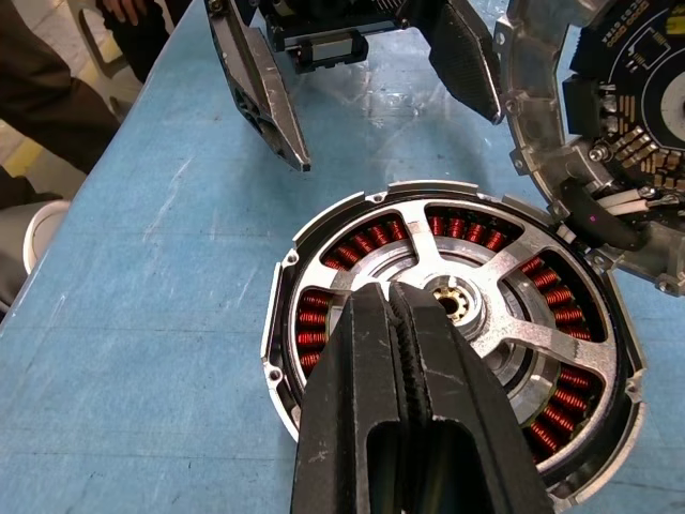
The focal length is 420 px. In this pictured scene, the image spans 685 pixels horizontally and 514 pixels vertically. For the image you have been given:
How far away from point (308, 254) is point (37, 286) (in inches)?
4.21

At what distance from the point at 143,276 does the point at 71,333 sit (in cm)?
2.9

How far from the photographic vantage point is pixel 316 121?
20.2 cm

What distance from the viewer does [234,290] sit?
15.0 centimetres

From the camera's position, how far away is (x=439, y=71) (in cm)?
17.5

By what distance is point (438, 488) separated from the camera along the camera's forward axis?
0.197ft

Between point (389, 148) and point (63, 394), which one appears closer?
point (63, 394)

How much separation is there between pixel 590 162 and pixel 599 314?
0.038 m

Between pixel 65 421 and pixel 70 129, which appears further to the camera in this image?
pixel 70 129

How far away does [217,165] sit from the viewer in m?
0.189

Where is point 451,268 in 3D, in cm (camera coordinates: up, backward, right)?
(-0.2, -11.1, 3.0)

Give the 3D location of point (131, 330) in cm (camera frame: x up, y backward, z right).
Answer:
(-2.4, -14.2, -6.9)

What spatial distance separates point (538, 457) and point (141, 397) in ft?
0.359

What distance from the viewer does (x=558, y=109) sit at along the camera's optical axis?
0.341ft

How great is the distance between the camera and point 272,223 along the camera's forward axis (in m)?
0.168

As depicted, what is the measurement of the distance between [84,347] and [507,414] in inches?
5.21

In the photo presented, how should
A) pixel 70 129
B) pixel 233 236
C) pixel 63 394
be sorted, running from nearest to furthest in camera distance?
pixel 63 394 < pixel 233 236 < pixel 70 129

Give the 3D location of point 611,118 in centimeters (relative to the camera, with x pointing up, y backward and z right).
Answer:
(3.2, -9.7, 6.3)

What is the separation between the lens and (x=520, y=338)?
10.1 cm

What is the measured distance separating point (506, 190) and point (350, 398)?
0.139 meters

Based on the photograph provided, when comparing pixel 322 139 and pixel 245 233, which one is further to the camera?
pixel 322 139

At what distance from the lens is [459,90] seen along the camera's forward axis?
0.165 m

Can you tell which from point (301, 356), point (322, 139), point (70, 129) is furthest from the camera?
point (70, 129)
